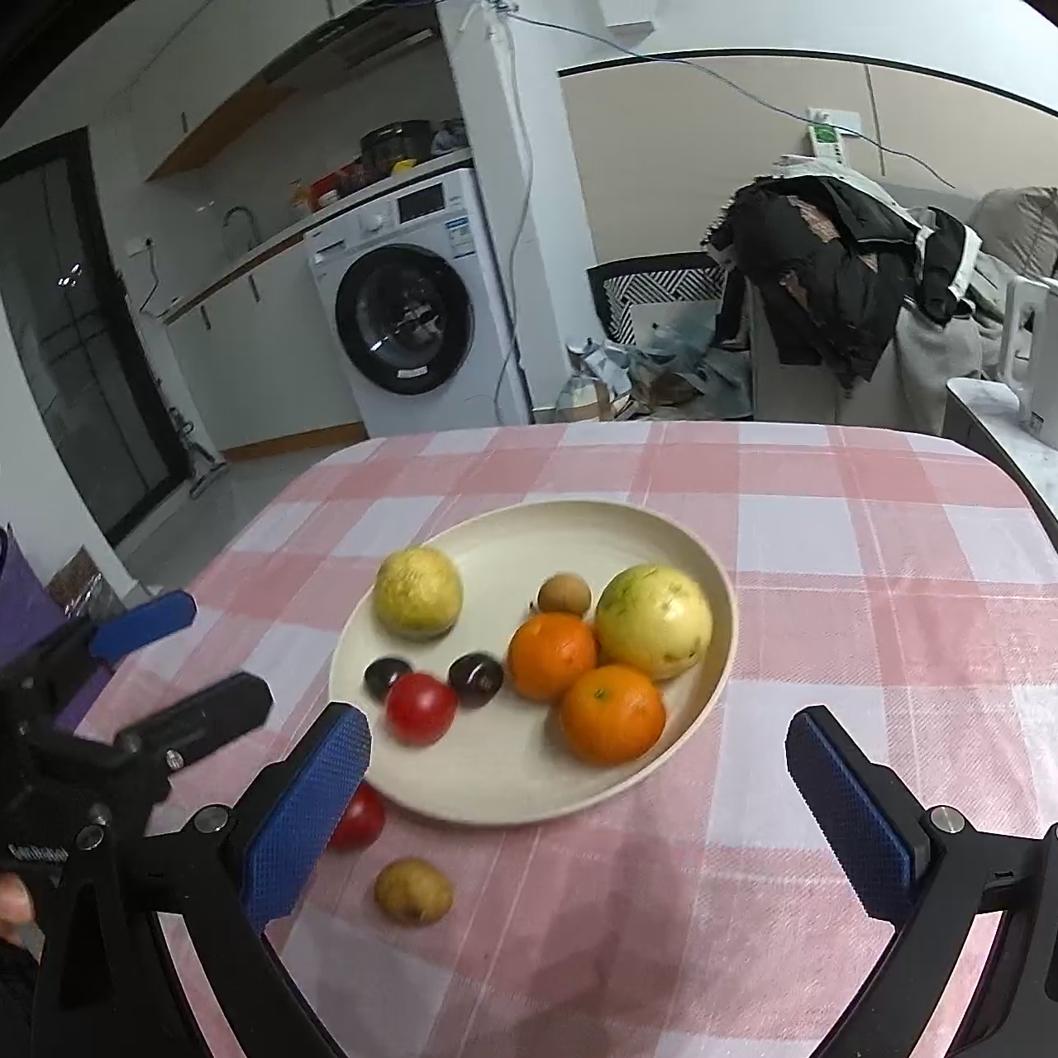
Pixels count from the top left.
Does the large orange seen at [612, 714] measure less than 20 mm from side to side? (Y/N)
N.
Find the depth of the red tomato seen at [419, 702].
207 mm.
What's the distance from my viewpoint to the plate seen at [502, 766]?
204 mm.
